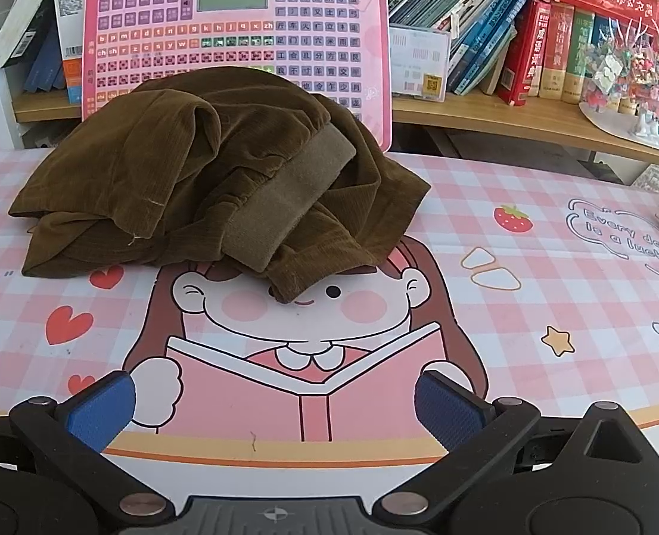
Prompt: Guess how far point x=593, y=185 is from the lens.
[A] 0.801 m
[B] 0.440 m
[C] 0.133 m
[D] 0.242 m
Response: [B]

Prompt: Estimate the distance between the camera and point x=495, y=417.
[A] 0.091 m
[B] 0.186 m
Response: [A]

Prompt: From where this photo was taken, how far away is point x=323, y=321?
[A] 0.400 m
[B] 0.262 m
[C] 0.609 m
[D] 0.172 m
Response: [B]

Prompt: What's the distance from my viewpoint to point x=20, y=6?
[A] 0.315 m
[B] 0.687 m
Response: [A]

Prompt: Measure the straight-line distance from point x=113, y=354 to point x=495, y=417.
[A] 0.116 m
[B] 0.211 m
Response: [B]

Prompt: For this image, determine the depth of point x=113, y=354.
[A] 0.152 m
[B] 0.228 m
Response: [B]

Prompt: Tell me the distance from the camera to point x=35, y=480.
[A] 0.050 m
[B] 0.109 m
Response: [A]

Prompt: Roughly how far is point x=323, y=321 from point x=20, y=6 in the actual scene?
[A] 0.802 m
[B] 0.434 m
Response: [B]

